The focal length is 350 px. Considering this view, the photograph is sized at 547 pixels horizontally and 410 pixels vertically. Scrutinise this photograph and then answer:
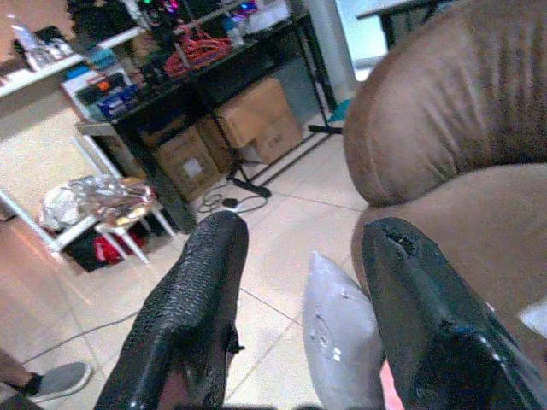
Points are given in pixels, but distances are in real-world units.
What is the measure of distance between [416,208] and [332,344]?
1.149 feet

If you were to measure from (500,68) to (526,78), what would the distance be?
0.053 m

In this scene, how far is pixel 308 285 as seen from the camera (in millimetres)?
778

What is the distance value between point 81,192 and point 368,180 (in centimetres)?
152.9

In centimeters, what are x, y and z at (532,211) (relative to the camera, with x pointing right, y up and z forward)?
(46.5, -0.9, 62.1)

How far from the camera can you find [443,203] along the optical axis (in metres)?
0.746

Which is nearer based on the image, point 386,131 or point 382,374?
point 382,374

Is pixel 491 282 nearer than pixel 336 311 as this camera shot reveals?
Yes

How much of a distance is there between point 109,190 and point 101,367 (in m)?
0.776

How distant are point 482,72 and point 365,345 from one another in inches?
24.22

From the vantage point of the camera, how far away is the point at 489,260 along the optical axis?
0.567 m

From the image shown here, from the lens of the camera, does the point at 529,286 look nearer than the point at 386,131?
Yes

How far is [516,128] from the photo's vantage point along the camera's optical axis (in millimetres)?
738

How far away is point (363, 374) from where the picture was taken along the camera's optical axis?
0.627m

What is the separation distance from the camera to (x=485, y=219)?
64.6 cm

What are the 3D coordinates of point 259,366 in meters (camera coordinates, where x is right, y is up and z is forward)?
(-0.052, -0.500, 1.071)

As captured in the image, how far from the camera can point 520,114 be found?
2.368 ft

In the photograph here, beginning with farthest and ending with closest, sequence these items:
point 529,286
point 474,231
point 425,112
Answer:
point 425,112 > point 474,231 > point 529,286

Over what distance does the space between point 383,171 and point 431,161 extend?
0.121 meters

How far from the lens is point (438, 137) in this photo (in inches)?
30.60

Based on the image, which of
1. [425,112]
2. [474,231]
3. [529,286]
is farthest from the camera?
[425,112]

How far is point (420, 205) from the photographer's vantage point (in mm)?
774

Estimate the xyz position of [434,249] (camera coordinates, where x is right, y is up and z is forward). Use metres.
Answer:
(0.037, -0.010, 0.081)
